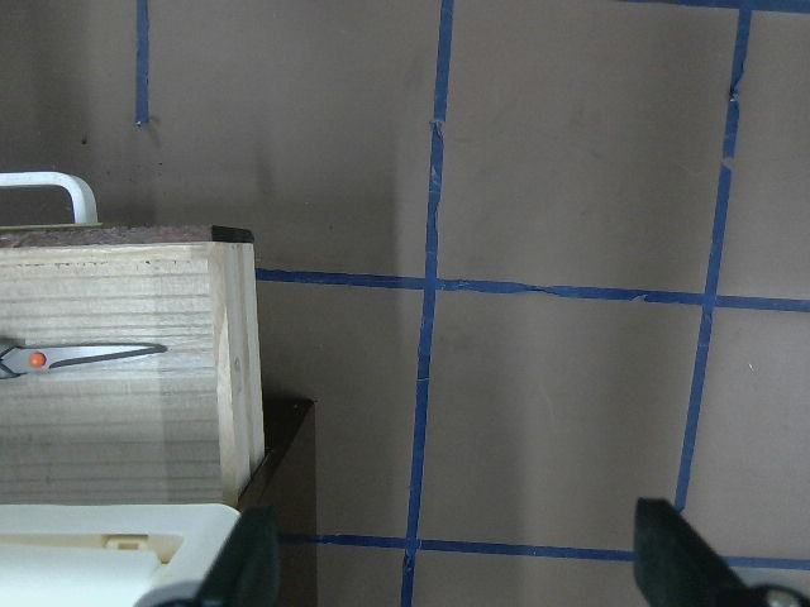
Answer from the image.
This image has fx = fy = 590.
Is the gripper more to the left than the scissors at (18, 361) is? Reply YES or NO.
NO
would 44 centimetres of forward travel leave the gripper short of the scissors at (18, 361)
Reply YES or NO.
NO
